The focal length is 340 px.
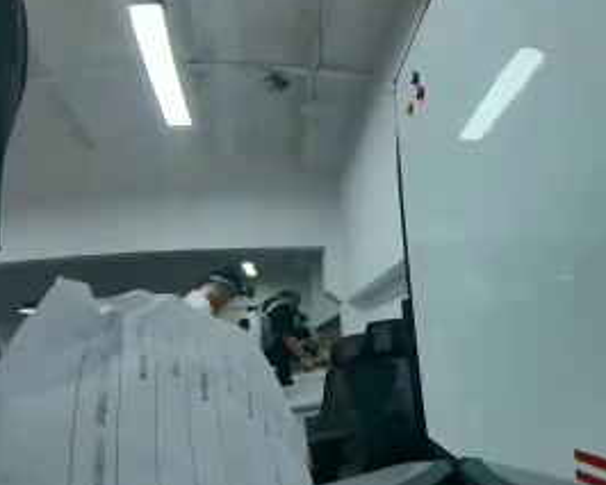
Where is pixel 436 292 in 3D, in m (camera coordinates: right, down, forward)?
(0.229, 0.087, 0.577)

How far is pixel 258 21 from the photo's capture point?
242.8cm

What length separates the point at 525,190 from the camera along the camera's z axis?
0.31 m

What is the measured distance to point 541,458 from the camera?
0.26 m

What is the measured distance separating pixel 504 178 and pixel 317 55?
2517 mm

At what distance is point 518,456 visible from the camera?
0.30m

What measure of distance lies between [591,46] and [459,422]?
0.54 metres

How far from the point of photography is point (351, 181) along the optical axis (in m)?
3.45

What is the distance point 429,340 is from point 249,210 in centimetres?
371.4

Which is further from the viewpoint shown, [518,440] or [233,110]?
[233,110]

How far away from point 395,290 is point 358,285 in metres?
0.62

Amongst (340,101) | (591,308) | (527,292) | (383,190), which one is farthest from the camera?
(340,101)

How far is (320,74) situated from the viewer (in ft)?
8.92

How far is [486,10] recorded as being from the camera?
0.39 m

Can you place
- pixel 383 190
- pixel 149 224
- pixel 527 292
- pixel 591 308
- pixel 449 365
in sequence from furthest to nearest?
pixel 149 224, pixel 383 190, pixel 449 365, pixel 527 292, pixel 591 308

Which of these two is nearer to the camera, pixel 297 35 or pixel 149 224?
pixel 297 35

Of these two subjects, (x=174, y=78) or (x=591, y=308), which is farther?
(x=174, y=78)

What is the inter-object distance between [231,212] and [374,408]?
10.446 feet

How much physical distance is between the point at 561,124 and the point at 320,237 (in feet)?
12.72

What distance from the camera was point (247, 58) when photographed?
9.001ft

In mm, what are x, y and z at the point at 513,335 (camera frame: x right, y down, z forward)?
(229, 104, 326)

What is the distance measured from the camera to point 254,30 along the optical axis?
2.50 m

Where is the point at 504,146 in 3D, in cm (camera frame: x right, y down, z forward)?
(22.1, -12.1, 35.2)
